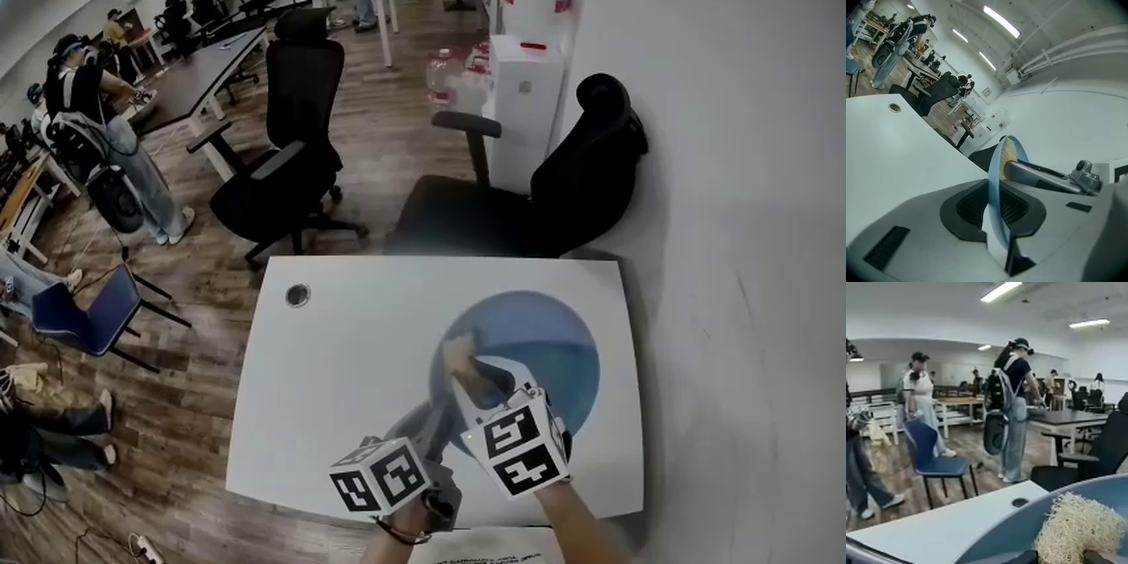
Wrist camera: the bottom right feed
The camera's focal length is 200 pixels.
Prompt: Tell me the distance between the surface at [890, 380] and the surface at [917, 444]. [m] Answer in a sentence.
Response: The distance is about 4.08 m.

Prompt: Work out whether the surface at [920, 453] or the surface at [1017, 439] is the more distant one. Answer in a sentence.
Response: The surface at [1017, 439] is the more distant one.

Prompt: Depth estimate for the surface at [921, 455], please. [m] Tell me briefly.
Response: Somewhere near 1.65 m.

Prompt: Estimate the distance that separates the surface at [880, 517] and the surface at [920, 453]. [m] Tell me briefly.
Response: Straight line: 0.85 m.

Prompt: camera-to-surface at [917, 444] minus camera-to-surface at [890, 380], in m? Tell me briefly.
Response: Just about -3.47 m.

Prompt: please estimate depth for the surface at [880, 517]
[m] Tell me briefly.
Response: Estimated at 1.85 m.

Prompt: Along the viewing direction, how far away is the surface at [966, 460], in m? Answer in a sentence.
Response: I'd estimate 1.90 m.

